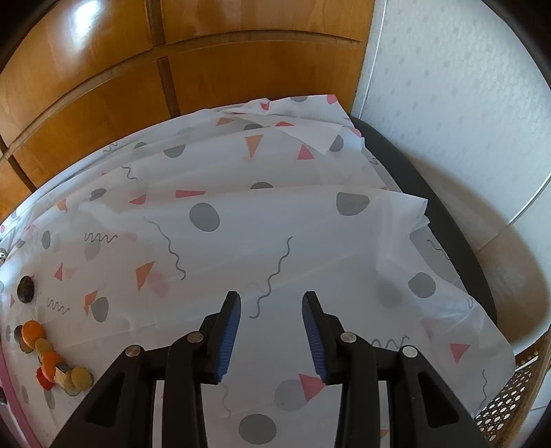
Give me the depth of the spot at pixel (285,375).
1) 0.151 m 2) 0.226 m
1) 0.151 m
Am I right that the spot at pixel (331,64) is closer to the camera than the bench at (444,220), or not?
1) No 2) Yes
1) No
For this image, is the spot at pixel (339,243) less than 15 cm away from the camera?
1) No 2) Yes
1) No
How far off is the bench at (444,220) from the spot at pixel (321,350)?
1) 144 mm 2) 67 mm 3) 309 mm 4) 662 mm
3) 309 mm
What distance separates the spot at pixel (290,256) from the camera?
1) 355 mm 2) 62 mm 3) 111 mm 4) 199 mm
4) 199 mm
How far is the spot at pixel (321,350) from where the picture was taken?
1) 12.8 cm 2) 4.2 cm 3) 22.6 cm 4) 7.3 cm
4) 7.3 cm
